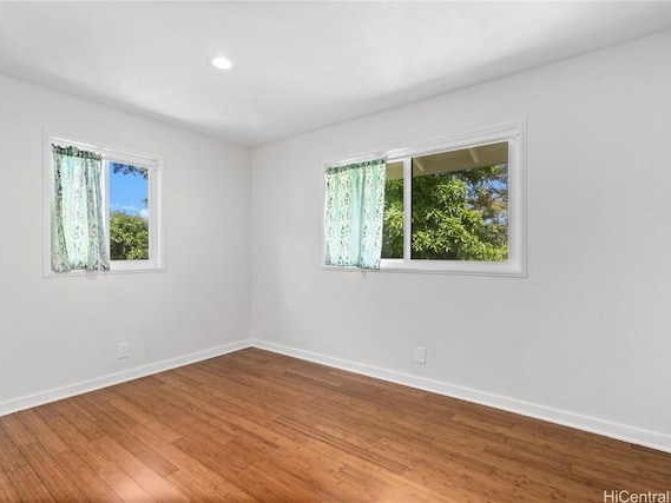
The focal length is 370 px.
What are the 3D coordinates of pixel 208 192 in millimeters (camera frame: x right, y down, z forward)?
(-1414, -652, 4000)

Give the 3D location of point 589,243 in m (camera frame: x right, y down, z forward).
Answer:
(1.64, -0.05, 2.43)

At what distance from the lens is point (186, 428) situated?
7.87 feet

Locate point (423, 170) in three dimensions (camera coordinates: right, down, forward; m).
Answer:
(0.79, -0.73, 3.30)

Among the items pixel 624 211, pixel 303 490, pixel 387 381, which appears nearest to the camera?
pixel 303 490

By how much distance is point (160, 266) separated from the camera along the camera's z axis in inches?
140

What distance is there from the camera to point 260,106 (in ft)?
10.5

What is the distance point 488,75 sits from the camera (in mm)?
2727

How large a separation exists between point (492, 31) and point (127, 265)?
11.3ft

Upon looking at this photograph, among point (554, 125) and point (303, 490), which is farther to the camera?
point (554, 125)

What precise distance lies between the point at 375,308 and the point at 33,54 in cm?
316

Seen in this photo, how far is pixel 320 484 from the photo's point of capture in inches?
72.8

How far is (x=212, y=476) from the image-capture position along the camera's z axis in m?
1.90

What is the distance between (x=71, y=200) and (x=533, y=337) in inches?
146

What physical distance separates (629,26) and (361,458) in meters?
2.92

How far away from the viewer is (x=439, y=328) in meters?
3.06

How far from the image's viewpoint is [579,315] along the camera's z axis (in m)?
2.47

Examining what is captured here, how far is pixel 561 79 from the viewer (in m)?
2.53

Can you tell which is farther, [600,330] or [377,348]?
[377,348]

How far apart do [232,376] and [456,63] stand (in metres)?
3.16

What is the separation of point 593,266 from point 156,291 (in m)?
3.61

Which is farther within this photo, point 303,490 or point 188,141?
point 188,141

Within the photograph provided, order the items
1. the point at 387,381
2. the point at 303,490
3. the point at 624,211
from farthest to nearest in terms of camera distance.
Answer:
the point at 387,381 → the point at 624,211 → the point at 303,490
